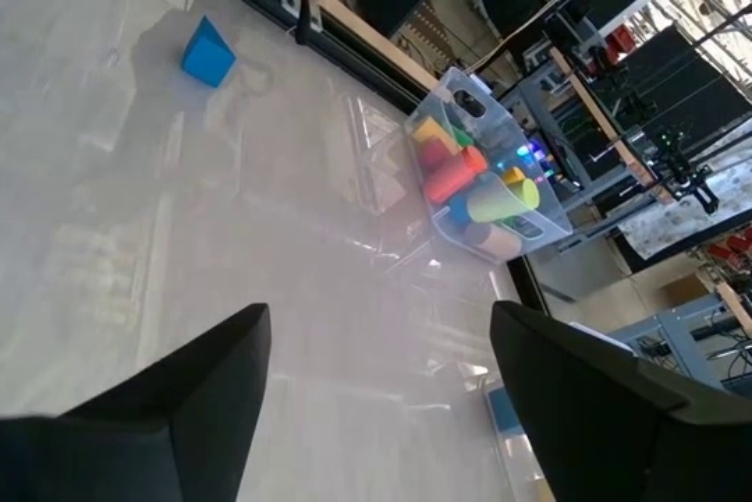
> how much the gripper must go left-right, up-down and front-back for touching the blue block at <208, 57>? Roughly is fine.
0.10 metres left, 0.07 metres up, 0.25 metres forward
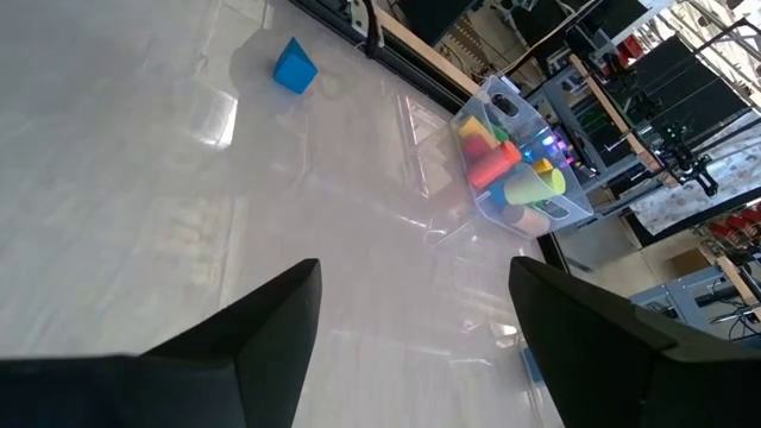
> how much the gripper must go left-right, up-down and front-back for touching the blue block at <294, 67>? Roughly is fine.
0.08 metres left, 0.06 metres up, 0.26 metres forward
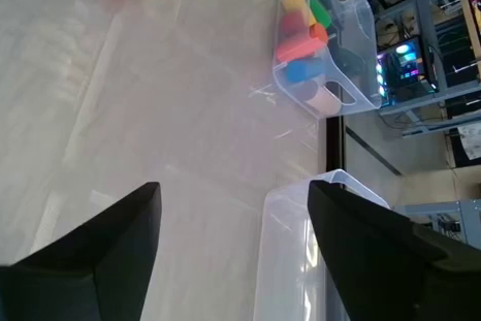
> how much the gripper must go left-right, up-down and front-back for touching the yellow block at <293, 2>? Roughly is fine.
0.11 metres right, 0.08 metres up, 0.40 metres forward
